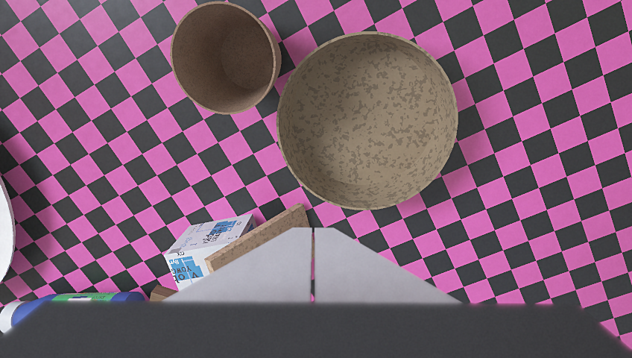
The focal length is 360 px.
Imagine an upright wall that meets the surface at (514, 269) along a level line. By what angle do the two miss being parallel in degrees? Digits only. 90
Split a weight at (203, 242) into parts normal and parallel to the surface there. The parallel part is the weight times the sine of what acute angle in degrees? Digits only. 90
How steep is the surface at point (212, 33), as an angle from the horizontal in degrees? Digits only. 82
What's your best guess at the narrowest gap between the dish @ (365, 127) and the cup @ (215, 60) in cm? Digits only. 0.6
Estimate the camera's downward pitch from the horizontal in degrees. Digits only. 70
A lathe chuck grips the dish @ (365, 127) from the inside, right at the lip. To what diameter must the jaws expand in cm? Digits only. 12.0
